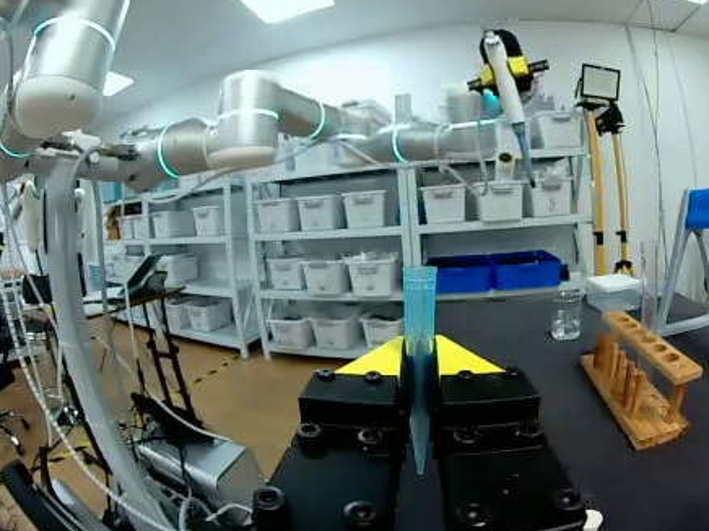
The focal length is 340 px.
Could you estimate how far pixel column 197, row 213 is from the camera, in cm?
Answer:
262.1 cm
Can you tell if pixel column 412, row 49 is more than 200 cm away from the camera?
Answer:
Yes
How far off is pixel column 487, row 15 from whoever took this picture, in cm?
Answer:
205.5 cm
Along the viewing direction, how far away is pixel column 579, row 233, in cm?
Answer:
212.2 cm
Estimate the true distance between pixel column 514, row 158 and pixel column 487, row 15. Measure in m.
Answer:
1.454 m
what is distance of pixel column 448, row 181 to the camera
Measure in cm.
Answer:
238.0 cm
